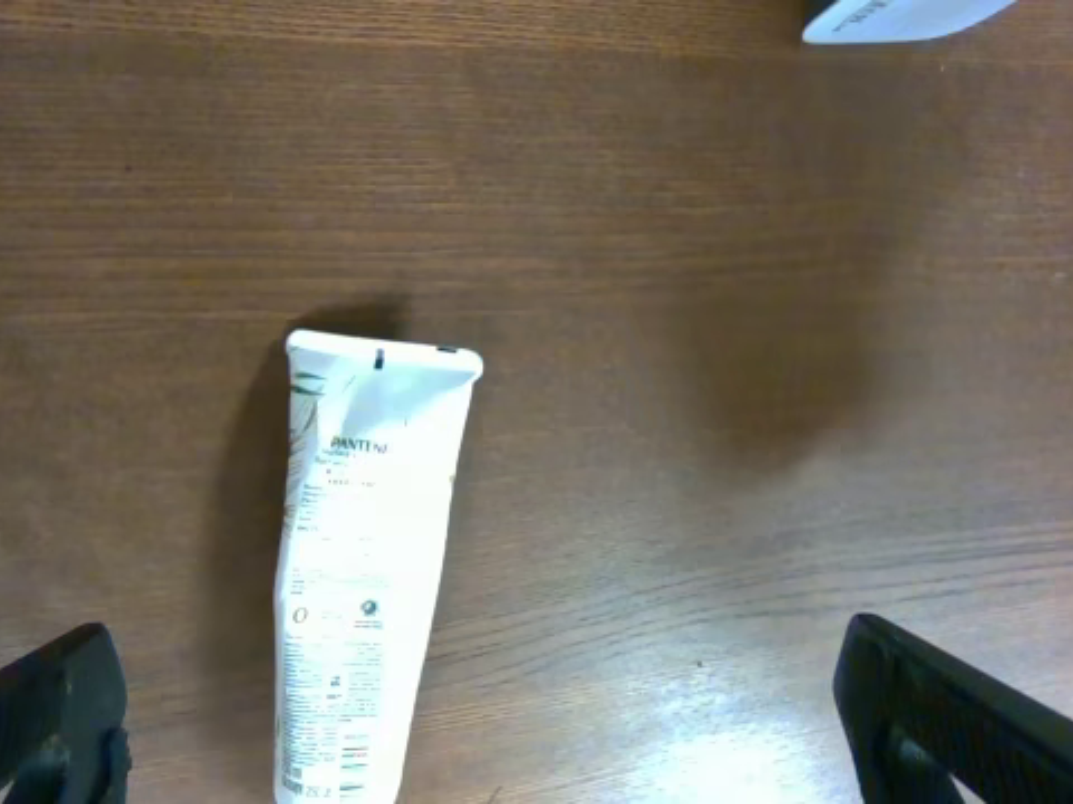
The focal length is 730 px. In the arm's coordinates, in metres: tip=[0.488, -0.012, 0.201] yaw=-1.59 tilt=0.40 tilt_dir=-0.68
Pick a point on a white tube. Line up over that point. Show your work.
White tube: pixel (381, 394)
Spot straight below the gripper: (359, 430)
Offset right in the picture ≈ 0.009 m
Offset up in the picture ≈ 0.013 m
Picture right, in the arm's axes = (cos(yaw), sin(yaw)) = (cos(-1.59), sin(-1.59)) = (-0.019, -1.000)
Picture up, in the arm's axes = (-sin(yaw), cos(yaw)) = (1.000, -0.019)
Move = offset right * picture right + offset up * picture up = 0.009 * (-0.019, -1.000) + 0.013 * (1.000, -0.019) = (0.013, -0.009) m
Goal = tip + move = (0.488, -0.012) + (0.013, -0.009) = (0.501, -0.021) m
Distance to move = sqrt(0.013^2 + (-0.009)^2) = 0.016 m
Lined up before moving (within 0.02 m)? 0.016 < 0.02, so yes
